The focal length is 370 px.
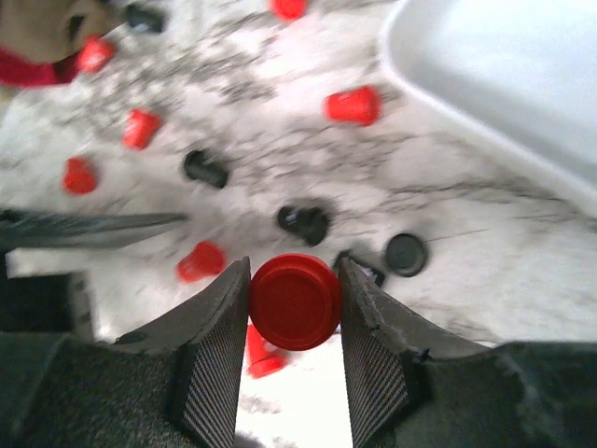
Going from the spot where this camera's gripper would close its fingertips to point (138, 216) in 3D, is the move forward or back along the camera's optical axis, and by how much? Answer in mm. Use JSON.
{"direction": "forward", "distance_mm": 42}

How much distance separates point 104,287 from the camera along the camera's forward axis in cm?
42.6

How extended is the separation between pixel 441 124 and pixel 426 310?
0.16m

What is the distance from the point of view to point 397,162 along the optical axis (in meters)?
0.33

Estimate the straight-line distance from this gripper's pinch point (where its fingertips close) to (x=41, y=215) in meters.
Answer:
0.13

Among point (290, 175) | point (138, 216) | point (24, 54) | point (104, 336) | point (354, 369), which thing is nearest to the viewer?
point (354, 369)

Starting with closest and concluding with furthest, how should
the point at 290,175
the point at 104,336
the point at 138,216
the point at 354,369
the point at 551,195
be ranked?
the point at 354,369 → the point at 138,216 → the point at 551,195 → the point at 290,175 → the point at 104,336

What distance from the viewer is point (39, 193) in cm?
49.8

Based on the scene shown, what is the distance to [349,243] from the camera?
32.9 centimetres

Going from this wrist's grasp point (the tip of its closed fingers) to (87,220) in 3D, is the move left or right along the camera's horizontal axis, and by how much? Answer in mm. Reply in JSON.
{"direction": "left", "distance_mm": 103}

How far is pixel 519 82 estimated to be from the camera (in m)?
0.30

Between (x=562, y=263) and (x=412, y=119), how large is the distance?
0.544ft

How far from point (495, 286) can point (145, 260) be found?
0.35 m

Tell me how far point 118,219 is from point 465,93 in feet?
0.94

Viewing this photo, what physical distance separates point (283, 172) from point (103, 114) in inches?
11.18

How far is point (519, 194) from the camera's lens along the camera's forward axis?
0.29m

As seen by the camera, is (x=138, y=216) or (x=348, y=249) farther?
(x=348, y=249)

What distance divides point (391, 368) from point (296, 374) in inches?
11.27

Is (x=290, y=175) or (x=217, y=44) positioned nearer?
(x=290, y=175)

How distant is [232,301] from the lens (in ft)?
0.33

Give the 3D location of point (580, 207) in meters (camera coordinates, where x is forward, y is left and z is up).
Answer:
(0.255, -0.197, 0.013)

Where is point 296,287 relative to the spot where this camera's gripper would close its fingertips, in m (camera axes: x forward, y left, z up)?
(-0.015, -0.004, -0.004)

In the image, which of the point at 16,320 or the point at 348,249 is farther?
the point at 348,249

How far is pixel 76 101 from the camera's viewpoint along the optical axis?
50.5cm

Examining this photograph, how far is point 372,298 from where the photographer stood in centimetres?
10.0

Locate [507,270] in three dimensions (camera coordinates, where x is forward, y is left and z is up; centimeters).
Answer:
(28.0, -16.0, -3.4)

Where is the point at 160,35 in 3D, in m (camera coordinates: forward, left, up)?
(0.466, 0.179, 0.244)
